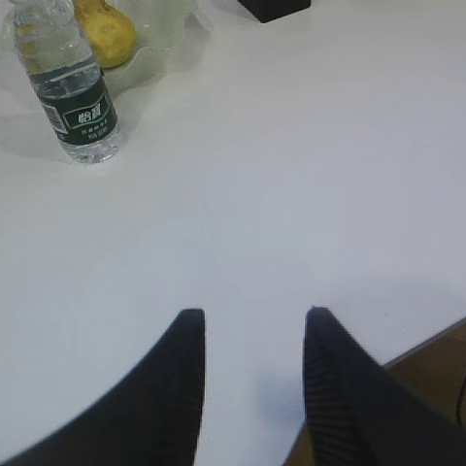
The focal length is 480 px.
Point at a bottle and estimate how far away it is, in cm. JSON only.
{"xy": [55, 53], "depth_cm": 38.1}
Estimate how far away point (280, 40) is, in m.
0.585
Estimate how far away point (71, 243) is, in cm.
41.2
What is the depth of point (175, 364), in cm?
8.9
